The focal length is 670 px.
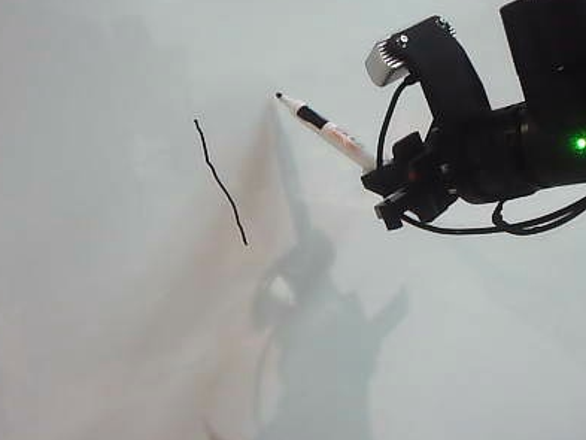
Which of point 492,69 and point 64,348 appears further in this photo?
point 492,69

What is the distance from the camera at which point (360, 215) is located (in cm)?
62.9

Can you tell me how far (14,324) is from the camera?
0.51m

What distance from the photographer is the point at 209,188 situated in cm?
56.4

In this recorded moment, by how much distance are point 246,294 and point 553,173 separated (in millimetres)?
292

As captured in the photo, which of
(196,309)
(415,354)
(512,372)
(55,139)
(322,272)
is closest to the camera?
(55,139)

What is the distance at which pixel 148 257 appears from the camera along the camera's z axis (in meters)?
0.55

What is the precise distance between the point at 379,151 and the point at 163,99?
0.18 m

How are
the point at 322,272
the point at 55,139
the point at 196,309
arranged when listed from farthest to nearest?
the point at 322,272, the point at 196,309, the point at 55,139

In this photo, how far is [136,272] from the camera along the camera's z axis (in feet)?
1.79

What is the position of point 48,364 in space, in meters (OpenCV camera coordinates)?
(-0.183, 0.109, 0.523)

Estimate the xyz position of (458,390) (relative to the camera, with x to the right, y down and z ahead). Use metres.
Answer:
(0.172, 0.177, 0.701)

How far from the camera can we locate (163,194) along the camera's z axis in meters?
0.55

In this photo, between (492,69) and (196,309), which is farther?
(492,69)

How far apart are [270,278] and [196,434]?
14.5 cm

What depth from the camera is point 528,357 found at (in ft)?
2.43

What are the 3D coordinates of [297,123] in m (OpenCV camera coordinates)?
(0.004, -0.085, 0.592)

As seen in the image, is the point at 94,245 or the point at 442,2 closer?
the point at 94,245

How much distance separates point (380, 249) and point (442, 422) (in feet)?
0.66

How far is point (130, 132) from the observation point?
53.1 cm

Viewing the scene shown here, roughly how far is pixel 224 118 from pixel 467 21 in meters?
0.27

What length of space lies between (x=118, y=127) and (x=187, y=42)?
0.287 ft

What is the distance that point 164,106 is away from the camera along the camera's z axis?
0.54m
